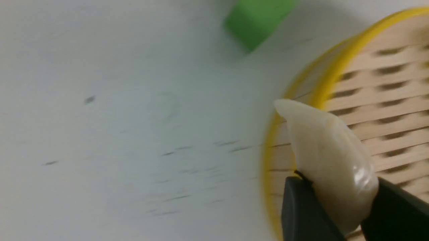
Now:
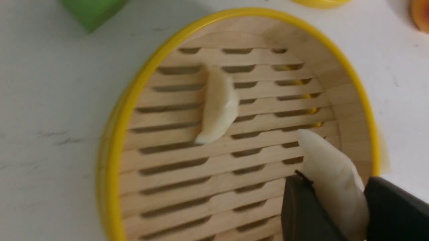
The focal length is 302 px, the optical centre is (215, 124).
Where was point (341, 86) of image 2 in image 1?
out of view
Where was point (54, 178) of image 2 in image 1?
[253, 173]
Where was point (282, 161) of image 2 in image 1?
out of view
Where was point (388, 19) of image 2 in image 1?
out of view
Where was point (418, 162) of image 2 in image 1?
out of view
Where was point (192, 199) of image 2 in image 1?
hidden
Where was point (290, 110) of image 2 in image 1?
out of view
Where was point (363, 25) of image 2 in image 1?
out of view
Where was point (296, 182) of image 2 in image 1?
on the gripper
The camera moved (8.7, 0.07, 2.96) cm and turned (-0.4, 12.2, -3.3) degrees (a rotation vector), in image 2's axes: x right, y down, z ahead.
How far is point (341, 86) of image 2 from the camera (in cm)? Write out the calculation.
Same point in image 1: out of view, so can't triangulate
Depth by eye ≈ 27.3 cm
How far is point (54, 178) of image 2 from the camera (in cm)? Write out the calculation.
Same point in image 1: (253, 173)
Lens distortion: small
Without the rotation = (253, 173) rotated by (0.4, -12.2, 3.3) degrees = (186, 171)
Disparity in x = 186 - 54 = 132 px
Pixels from centre = 186 - 215 = -29 px
Depth = (focal length * move right - pixels from centre * move ahead) / disparity = (302 * 8.7 - (-29) * 2.96) / 132 = (2627.4 - (-85.84)) / 132 = 2713.24 / 132 = 20.6 cm
